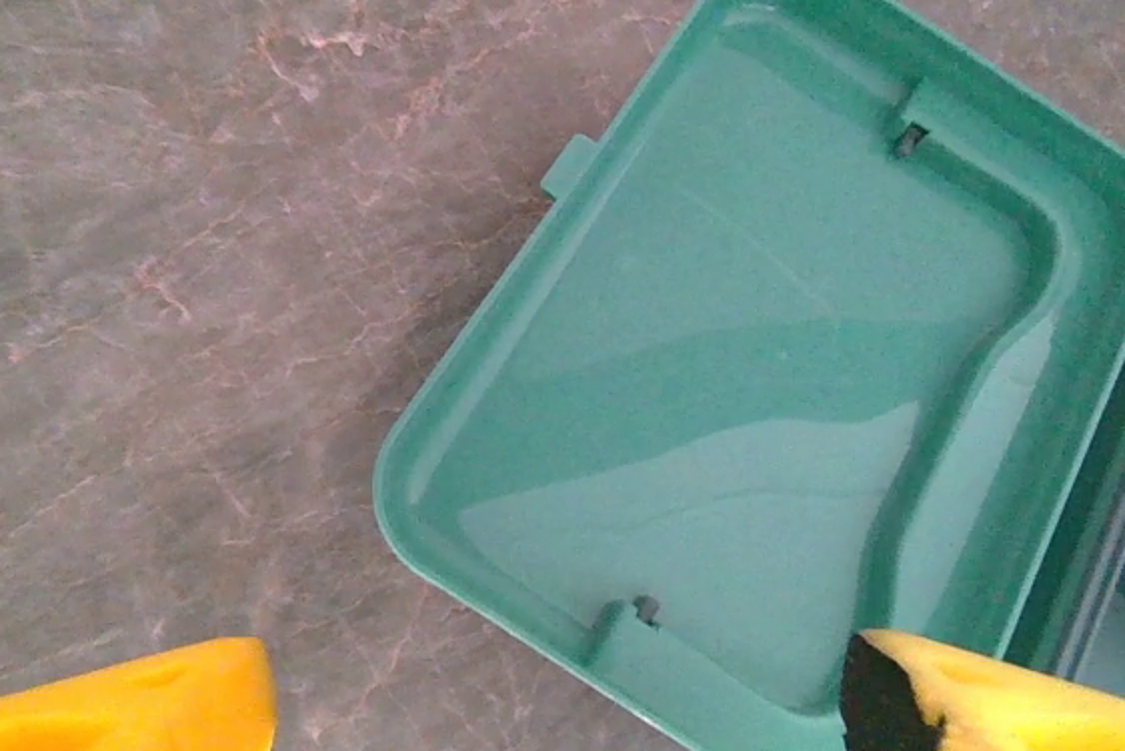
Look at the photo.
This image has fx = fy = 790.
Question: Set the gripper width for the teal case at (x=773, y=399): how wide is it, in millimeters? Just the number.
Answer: 158

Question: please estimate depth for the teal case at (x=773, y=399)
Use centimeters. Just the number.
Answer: 23.3

